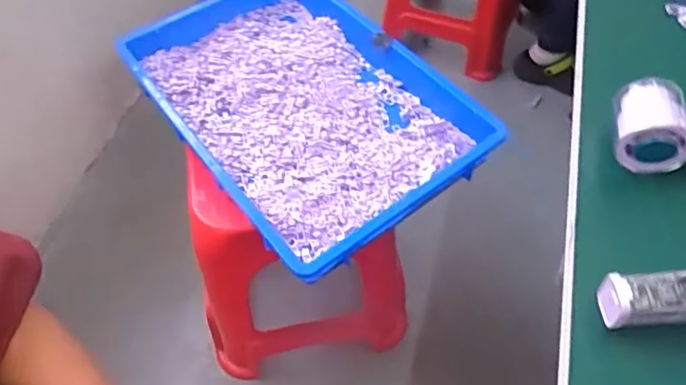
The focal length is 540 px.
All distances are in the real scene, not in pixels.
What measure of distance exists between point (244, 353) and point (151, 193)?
2.105 feet

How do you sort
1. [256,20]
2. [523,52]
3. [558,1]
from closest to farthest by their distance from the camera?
[256,20] < [558,1] < [523,52]

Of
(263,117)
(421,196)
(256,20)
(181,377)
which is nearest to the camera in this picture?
(421,196)

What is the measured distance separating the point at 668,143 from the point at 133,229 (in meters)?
1.365

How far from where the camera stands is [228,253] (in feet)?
2.652

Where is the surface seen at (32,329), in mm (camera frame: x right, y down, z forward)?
(-212, 93, 366)

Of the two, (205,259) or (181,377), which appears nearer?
(205,259)

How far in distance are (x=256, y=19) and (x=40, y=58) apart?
70.7 cm

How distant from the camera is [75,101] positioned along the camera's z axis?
135.6 centimetres

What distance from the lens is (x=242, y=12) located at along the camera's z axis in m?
0.947

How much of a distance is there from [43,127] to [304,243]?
3.322 feet

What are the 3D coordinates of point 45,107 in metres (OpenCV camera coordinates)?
(-0.770, -0.220, 1.362)

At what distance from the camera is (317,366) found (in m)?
1.031

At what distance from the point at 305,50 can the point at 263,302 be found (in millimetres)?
434

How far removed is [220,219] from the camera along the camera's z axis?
2.492 feet

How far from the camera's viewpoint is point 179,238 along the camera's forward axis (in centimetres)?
152.3

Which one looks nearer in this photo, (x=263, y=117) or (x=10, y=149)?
(x=263, y=117)

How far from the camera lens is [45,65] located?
1325mm

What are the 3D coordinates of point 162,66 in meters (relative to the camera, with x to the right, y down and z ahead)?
(-0.296, -0.205, 0.862)

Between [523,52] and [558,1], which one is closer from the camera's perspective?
[558,1]

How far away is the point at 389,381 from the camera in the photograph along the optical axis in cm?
96.2

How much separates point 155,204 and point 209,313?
0.567m

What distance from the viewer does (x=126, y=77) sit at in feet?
4.382
